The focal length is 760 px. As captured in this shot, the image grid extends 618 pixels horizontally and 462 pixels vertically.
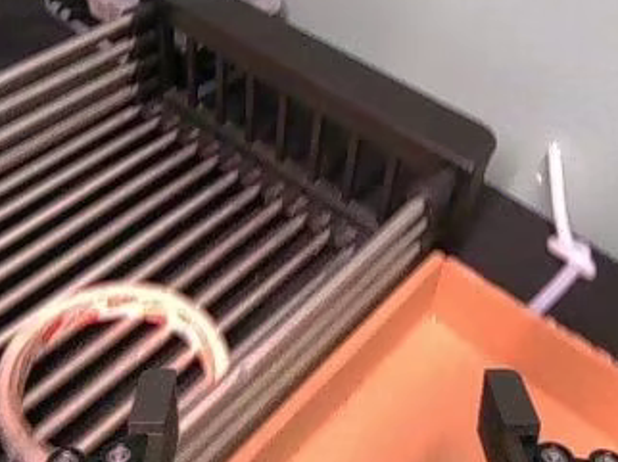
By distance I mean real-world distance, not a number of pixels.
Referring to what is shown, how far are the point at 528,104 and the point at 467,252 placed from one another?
0.283 feet

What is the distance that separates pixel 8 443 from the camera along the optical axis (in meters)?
0.284

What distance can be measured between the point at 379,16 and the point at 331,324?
0.731ft

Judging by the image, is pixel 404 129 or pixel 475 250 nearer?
pixel 404 129

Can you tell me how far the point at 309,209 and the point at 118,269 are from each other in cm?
10.2

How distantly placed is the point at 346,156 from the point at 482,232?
0.087 meters

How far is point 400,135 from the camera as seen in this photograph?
0.333 meters

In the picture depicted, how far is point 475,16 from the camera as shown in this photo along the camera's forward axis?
39.5 cm

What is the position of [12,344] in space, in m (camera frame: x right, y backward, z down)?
(-0.122, -0.313, 0.046)

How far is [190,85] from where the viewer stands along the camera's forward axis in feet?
1.401

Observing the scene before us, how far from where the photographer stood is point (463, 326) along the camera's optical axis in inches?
14.07

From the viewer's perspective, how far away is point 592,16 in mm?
350

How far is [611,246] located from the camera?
41.2 centimetres

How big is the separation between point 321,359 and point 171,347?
3.00 inches

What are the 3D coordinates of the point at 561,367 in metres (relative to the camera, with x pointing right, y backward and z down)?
(0.108, -0.330, 0.058)

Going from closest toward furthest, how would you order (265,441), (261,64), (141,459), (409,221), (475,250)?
(141,459), (265,441), (409,221), (261,64), (475,250)

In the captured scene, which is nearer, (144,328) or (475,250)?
(144,328)

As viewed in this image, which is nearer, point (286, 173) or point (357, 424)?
point (357, 424)

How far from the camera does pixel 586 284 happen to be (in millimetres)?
392

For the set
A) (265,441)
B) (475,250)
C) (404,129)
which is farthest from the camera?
(475,250)

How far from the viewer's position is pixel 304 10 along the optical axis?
1.592 feet

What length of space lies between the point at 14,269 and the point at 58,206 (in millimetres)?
42

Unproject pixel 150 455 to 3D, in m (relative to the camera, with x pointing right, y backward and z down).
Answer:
(-0.033, -0.163, 0.047)
